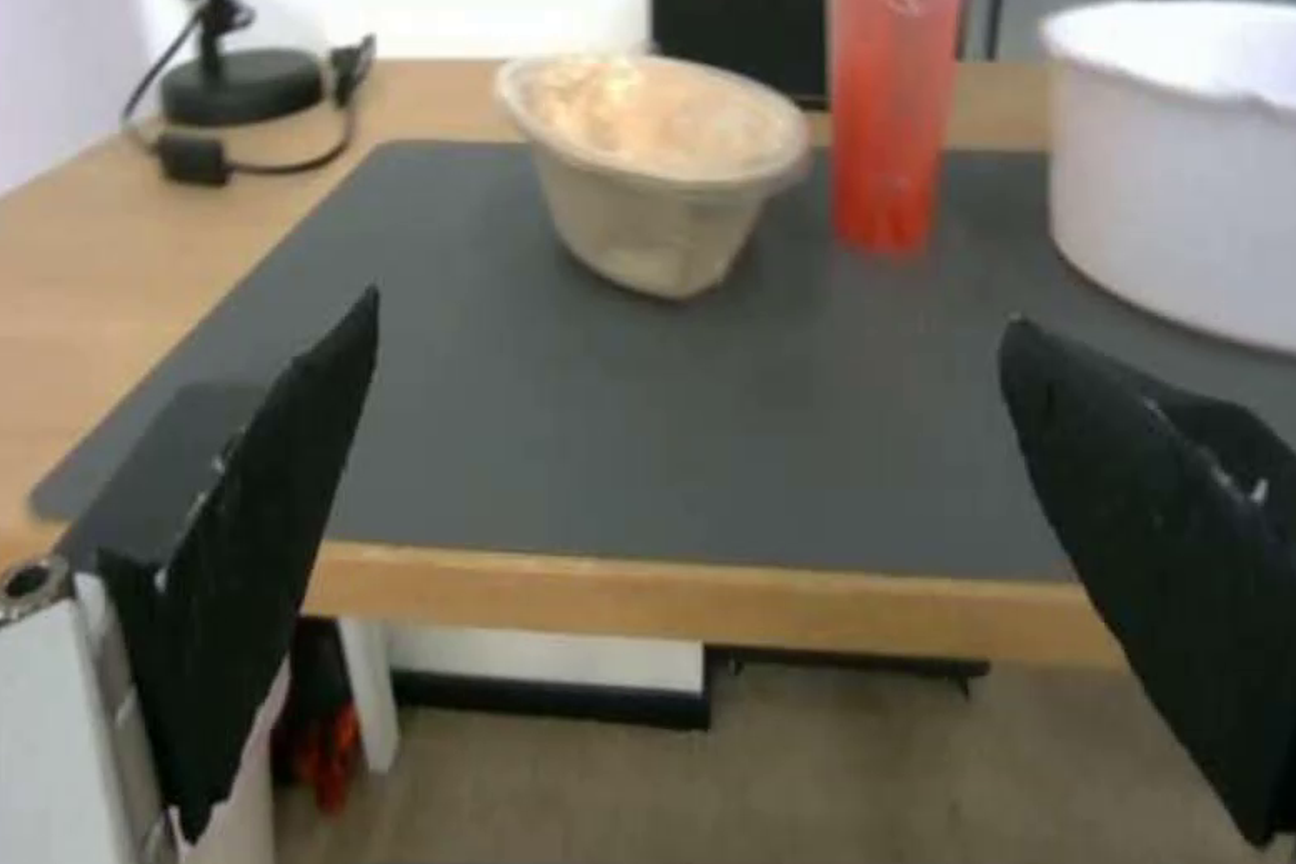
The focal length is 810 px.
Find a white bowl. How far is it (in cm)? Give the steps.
Pixel: (660, 220)
Edge pixels: (538, 178), (795, 178)
Apparent size = 795 - 538 = 257 px
Real size: about 13.5 cm
Depth = focal length * real size / apparent size = 810 * 13.5 / 257 = 42.5 cm
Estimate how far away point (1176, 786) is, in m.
1.139
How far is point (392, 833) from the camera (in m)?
1.102
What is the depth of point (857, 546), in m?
0.284
